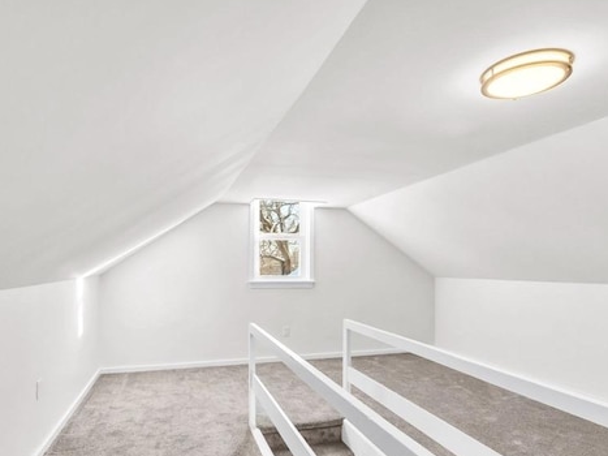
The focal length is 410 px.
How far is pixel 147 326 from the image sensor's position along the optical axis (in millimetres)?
4233

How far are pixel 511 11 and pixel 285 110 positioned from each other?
847mm

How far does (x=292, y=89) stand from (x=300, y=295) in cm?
367

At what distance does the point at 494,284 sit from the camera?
460 centimetres

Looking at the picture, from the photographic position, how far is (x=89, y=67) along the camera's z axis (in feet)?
1.75

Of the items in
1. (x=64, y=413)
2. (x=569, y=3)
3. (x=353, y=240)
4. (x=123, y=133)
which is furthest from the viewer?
(x=353, y=240)

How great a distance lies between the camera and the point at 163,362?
14.0 feet

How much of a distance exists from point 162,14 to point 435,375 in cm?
448

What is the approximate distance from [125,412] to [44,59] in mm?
3217

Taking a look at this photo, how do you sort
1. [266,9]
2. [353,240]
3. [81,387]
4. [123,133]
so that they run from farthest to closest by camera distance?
[353,240]
[81,387]
[123,133]
[266,9]

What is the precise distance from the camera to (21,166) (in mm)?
699

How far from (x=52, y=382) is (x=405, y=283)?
13.4 feet

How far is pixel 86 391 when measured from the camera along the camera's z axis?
342 cm

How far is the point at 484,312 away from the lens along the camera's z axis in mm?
4686

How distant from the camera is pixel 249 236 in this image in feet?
15.5

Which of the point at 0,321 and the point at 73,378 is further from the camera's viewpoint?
the point at 73,378

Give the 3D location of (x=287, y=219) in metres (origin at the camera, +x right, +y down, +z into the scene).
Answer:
(-0.22, -0.10, 5.07)

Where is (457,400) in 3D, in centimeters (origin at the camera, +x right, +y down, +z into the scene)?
(133, 151, 358)

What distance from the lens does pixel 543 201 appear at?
2862 mm

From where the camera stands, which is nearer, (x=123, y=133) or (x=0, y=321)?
(x=123, y=133)

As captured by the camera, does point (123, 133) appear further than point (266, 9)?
Yes

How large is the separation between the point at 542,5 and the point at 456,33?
0.24m

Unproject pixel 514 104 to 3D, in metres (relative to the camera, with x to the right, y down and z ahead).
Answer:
(0.98, -0.57, 1.99)
